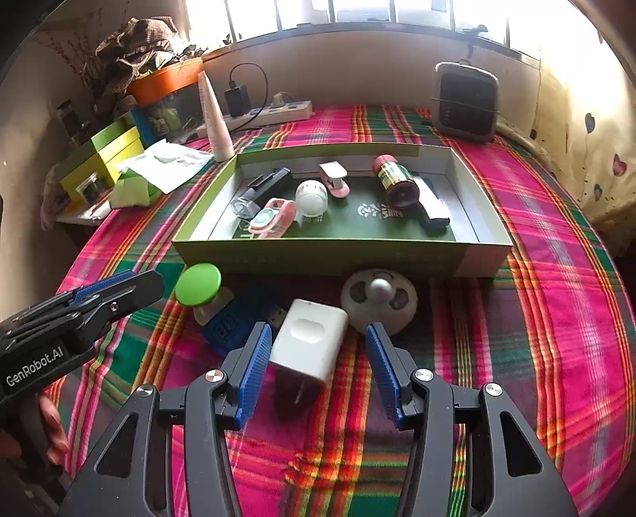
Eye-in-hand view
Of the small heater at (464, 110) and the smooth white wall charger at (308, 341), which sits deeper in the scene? the small heater
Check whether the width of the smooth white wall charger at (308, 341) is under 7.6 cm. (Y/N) Y
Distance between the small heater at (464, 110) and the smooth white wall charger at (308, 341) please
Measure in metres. 0.408 m
